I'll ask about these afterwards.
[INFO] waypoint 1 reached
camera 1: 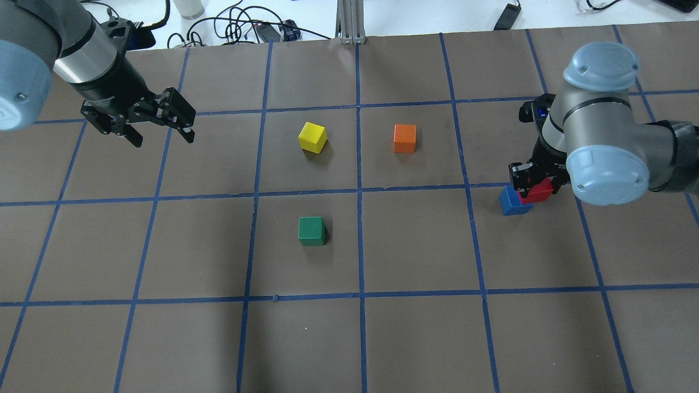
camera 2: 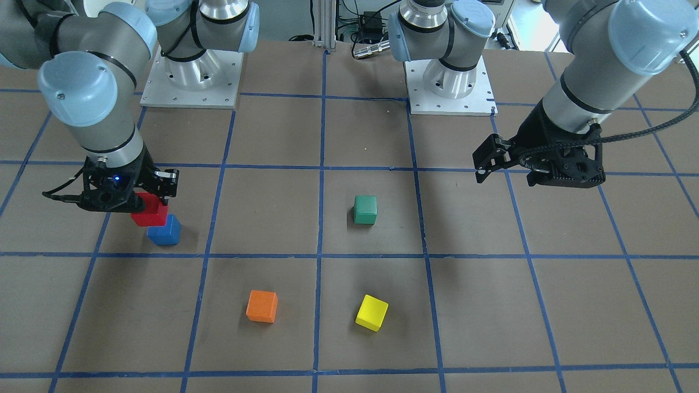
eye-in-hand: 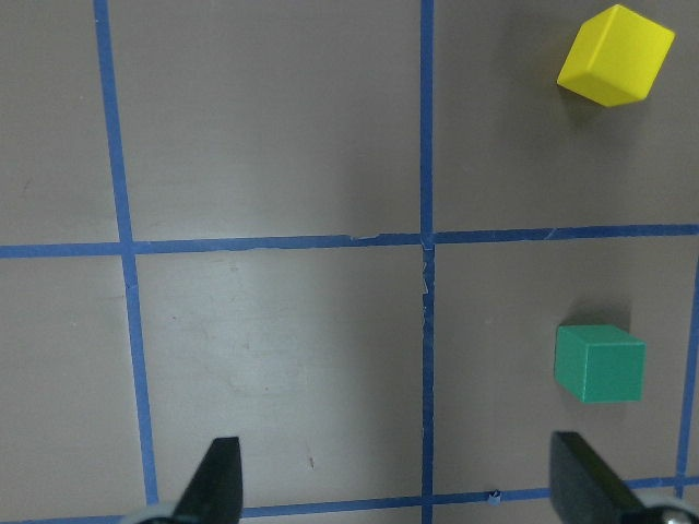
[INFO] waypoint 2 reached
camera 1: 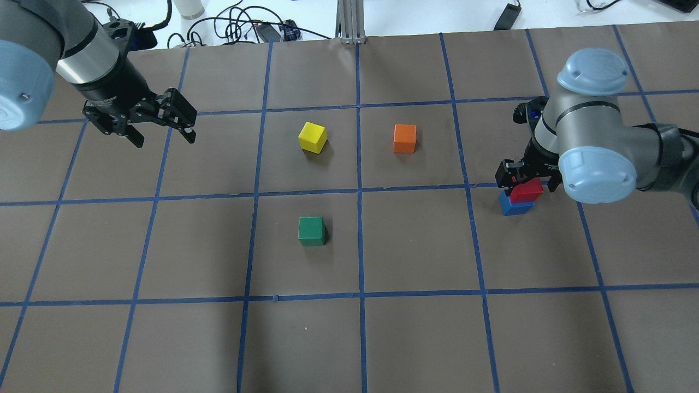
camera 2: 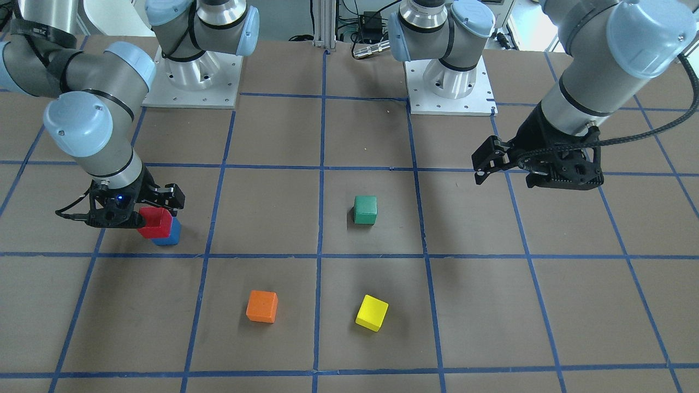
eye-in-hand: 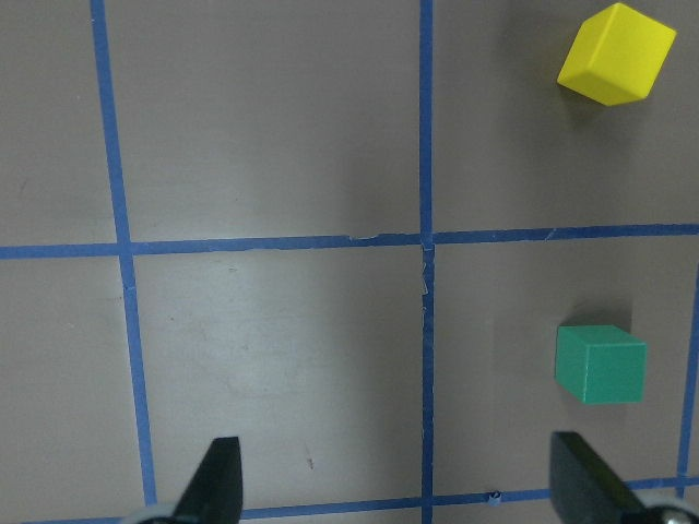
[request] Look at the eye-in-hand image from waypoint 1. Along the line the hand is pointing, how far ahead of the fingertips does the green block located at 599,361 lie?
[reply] Approx. 23.0 centimeters
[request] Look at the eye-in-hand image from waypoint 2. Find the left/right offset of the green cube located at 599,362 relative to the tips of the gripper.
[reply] Right by 17.7 centimeters
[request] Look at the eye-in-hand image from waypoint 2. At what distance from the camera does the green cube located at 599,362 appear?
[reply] Approx. 39.1 centimeters
